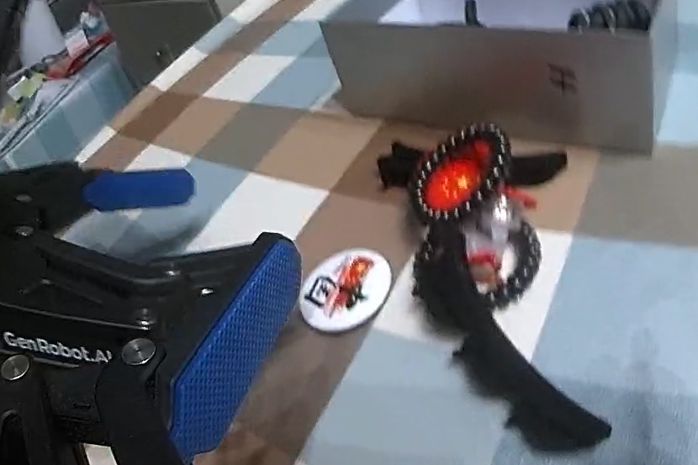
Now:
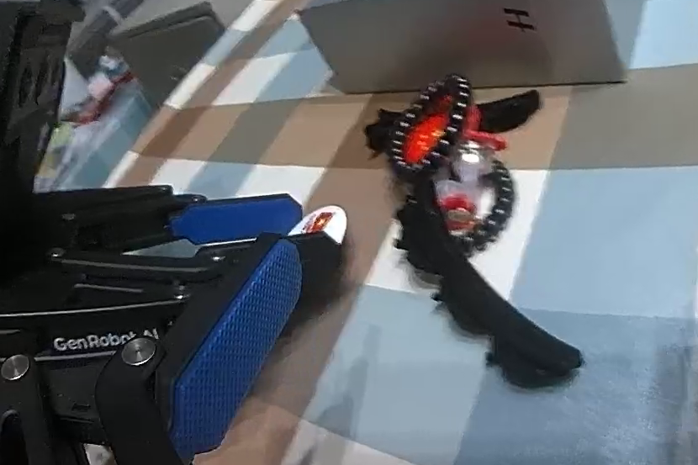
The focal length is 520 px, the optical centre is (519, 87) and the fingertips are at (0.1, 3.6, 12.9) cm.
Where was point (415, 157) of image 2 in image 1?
[441, 204]
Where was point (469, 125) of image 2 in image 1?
[502, 181]
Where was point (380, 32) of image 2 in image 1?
[408, 62]
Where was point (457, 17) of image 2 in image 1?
[493, 63]
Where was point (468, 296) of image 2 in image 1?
[492, 353]
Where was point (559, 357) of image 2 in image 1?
[583, 426]
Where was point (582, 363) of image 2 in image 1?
[606, 434]
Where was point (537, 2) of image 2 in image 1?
[585, 66]
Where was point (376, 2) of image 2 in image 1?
[410, 33]
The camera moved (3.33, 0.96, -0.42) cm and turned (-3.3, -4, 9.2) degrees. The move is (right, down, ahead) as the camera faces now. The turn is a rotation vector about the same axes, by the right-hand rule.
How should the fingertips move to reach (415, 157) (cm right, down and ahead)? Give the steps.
Match in image 1: (441, 204)
Lens distortion: small
Without the rotation = (441, 204) rotated by (3.3, 4, -9.2) degrees = (495, 180)
Disparity in x = 495 − 415 = 80 px
Pixels from centre = 495 − 519 = -24 px
Depth = (focal length × move right − pixels from centre × move ahead) / disparity = (520 × 3.33 − (-24) × (-0.42)) / 80 = (1731.6 − 10.08) / 80 = 1721.52 / 80 = 21.5 cm
Right of the camera = (x − centre x) × depth / focal length = (415 − 519) × 21.5 / 520 = -4.3 cm
Down from the camera = (y − centre y) × depth / focal length = (157 − 87) × 21.5 / 520 = 2.9 cm
Offset = (right, down, depth) − fingertips = (-4.3, 2.9, 21.5) − (0.1, 3.6, 12.9) = (-4.4, -0.7, 8.6) cm
Would the fingertips close on that exact spot? no
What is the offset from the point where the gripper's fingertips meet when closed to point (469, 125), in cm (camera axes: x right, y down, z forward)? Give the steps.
Match in image 1: (502, 181)
Lens distortion: small
Without the rotation = (502, 181) rotated by (3.3, 4, -9.2) degrees = (551, 149)
Disparity in x = 551 − 469 = 82 px
Pixels from centre = 551 − 519 = 32 px
Depth = (focal length × move right − pixels from centre × move ahead) / disparity = (520 × 3.33 − 32 × (-0.42)) / 82 = (1731.6 − (-13.44)) / 82 = 1745.04 / 82 = 21.3 cm
Right of the camera = (x − centre x) × depth / focal length = (469 − 519) × 21.3 / 520 = -2.0 cm
Down from the camera = (y − centre y) × depth / focal length = (125 − 87) × 21.3 / 520 = 1.6 cm
Offset = (right, down, depth) − fingertips = (-2.0, 1.6, 21.3) − (0.1, 3.6, 12.9) = (-2.1, -2.0, 8.4) cm
Would the fingertips close on that exact spot? no
